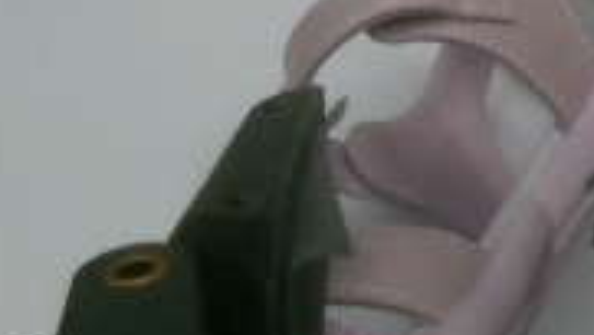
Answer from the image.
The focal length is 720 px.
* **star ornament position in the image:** No star ornament visible
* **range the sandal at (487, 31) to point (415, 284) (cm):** 5.6
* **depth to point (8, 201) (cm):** 20.7
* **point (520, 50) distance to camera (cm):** 12.2
